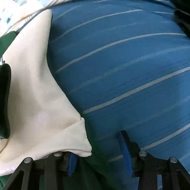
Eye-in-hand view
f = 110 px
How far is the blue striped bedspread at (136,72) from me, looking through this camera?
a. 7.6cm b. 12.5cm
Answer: b. 12.5cm
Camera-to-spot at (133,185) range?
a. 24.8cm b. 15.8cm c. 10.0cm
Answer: c. 10.0cm
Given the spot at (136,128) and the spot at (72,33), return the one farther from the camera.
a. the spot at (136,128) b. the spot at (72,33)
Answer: b. the spot at (72,33)
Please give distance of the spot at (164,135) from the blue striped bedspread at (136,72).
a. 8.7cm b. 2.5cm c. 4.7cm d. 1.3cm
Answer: a. 8.7cm
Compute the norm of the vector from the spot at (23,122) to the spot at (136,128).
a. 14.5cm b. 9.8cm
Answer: a. 14.5cm
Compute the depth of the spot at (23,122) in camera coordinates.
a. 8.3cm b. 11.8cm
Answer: b. 11.8cm
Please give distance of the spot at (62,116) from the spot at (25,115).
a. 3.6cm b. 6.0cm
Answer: b. 6.0cm
